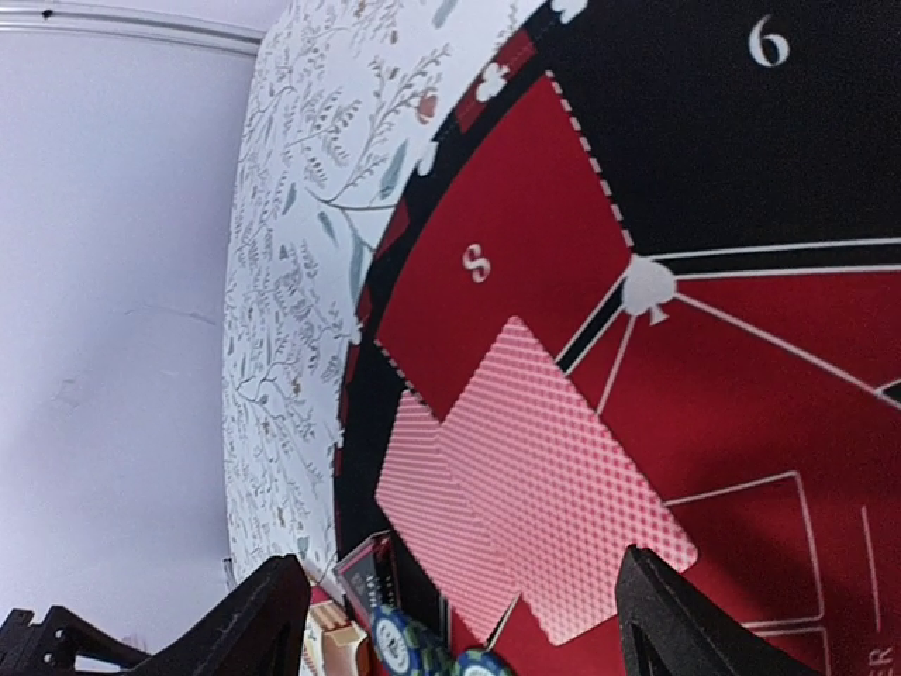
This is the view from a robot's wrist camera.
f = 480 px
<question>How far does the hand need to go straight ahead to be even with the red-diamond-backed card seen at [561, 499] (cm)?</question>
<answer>I'd say 3.5 centimeters.</answer>
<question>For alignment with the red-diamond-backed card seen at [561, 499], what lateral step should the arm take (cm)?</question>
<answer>Best guess: 3.0 centimeters to the right.</answer>
